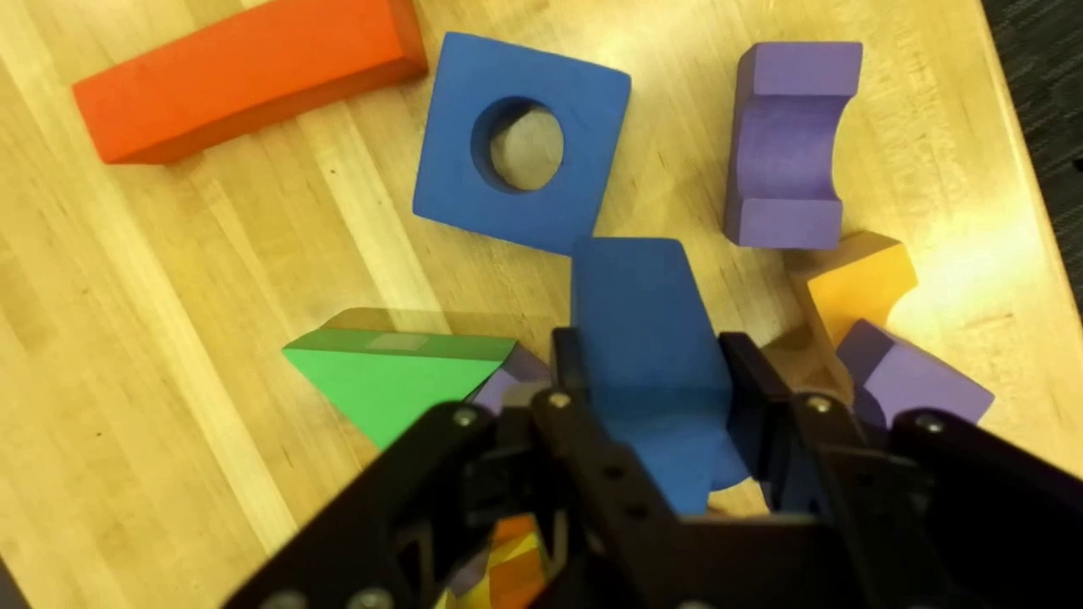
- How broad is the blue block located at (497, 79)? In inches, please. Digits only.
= 3
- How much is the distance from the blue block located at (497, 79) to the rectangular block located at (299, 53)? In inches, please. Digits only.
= 3
